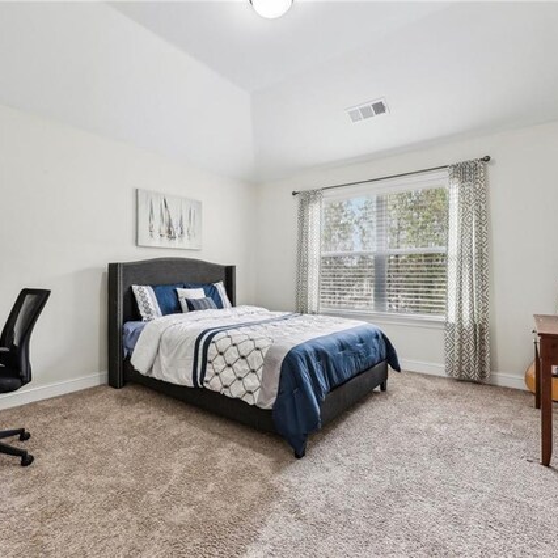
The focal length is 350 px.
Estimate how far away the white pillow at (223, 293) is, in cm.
446.1
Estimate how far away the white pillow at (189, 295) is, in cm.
400.4
